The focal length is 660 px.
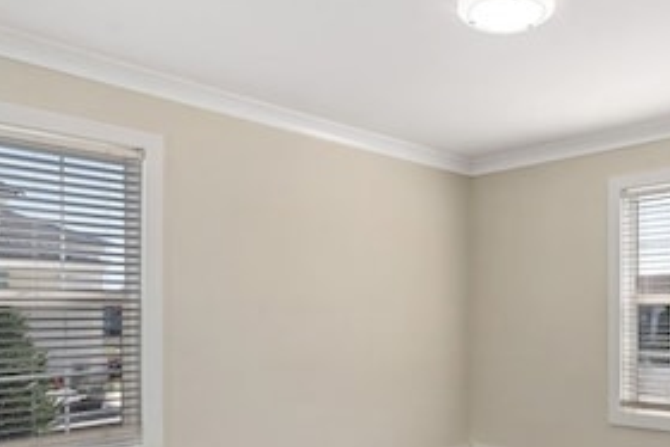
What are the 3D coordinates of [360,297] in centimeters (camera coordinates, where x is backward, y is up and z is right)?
(-469, -54, 21)

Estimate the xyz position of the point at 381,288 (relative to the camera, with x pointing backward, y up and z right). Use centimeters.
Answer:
(-483, -49, 37)

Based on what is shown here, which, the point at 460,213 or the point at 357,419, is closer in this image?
the point at 357,419

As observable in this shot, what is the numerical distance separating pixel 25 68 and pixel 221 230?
1192 mm

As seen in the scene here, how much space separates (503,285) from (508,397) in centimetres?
91

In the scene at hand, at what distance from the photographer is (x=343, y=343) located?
4554mm

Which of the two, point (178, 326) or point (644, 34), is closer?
point (644, 34)

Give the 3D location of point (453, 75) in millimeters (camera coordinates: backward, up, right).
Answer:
(-3600, 779, 660)

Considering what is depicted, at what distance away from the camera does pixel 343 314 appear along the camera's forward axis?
4.58m

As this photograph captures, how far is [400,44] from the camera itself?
3254 millimetres

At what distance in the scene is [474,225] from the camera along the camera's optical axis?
5.46 meters

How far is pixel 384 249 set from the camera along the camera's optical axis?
16.0 ft

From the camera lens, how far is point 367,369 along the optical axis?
15.3 ft

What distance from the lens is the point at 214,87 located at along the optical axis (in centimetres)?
405

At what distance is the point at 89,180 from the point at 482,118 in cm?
231

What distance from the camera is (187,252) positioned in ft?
12.9

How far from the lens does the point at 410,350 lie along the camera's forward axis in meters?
4.95

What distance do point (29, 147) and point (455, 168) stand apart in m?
3.01

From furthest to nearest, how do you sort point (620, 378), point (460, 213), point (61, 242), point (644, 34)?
point (460, 213), point (620, 378), point (61, 242), point (644, 34)

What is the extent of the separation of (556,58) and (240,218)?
2033 mm

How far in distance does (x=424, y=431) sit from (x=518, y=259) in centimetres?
155

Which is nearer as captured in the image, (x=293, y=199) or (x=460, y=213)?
(x=293, y=199)

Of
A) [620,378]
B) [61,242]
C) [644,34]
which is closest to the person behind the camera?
[644,34]
